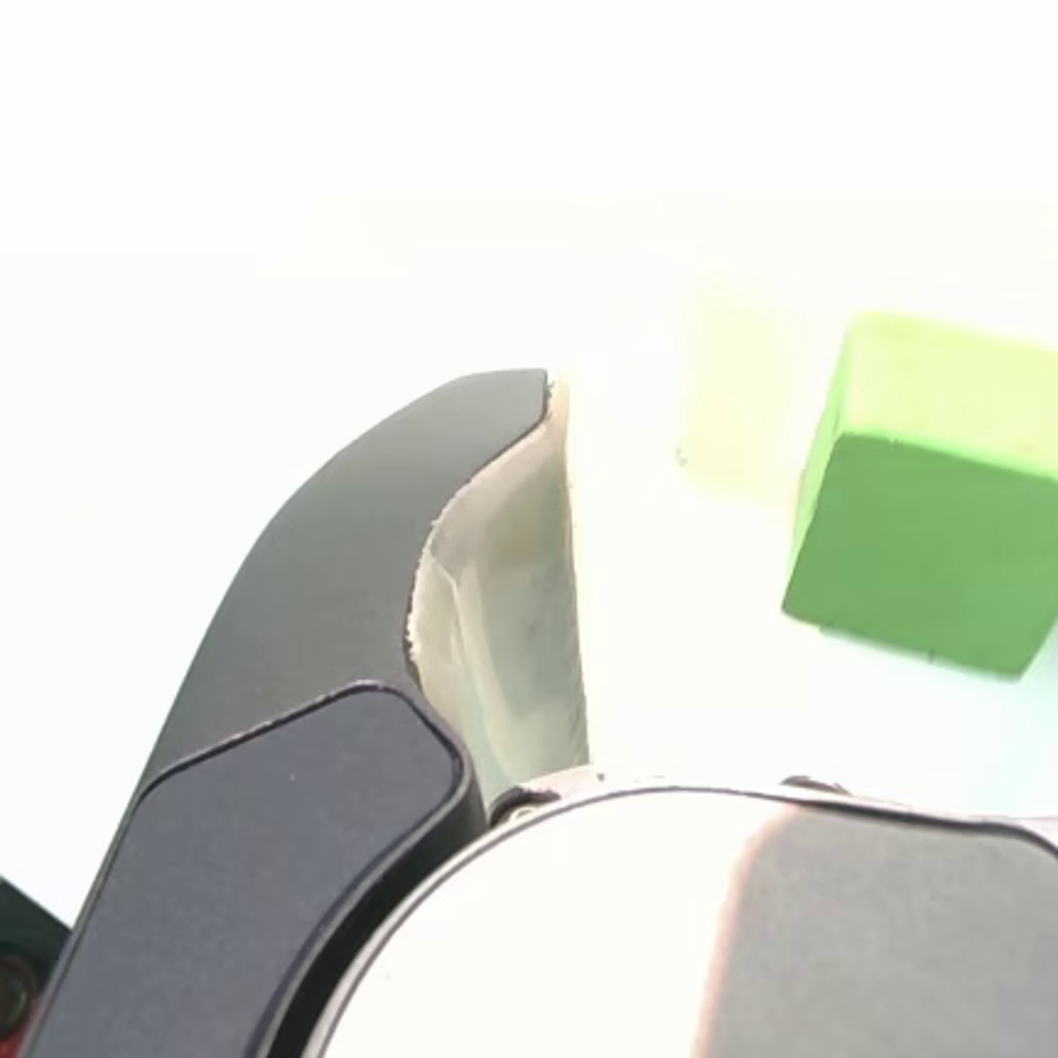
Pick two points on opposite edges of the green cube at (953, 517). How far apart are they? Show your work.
True size ≈ 5.5 cm
Opposite edges: (915, 654), (1004, 340)
Apparent size = √((1004 − 915)² + (654 − 340)²) = 326 px
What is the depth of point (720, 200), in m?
0.168
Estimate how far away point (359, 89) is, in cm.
17.5
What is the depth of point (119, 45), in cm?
18.4
